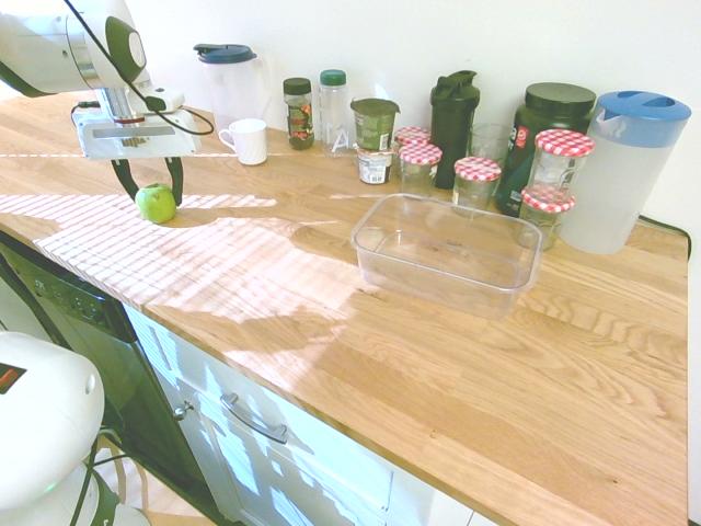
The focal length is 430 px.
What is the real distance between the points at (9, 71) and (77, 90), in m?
0.076
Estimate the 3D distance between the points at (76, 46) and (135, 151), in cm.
21.0
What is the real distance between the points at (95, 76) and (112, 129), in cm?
16.0
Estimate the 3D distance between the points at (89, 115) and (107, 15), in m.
0.201
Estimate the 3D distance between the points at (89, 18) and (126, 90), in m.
0.123
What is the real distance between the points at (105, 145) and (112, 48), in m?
0.219
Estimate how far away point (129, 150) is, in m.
0.745
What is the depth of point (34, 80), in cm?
57.0
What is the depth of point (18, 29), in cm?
54.2
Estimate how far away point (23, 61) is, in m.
0.548
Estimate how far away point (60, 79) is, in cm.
57.7
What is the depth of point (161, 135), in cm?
73.2
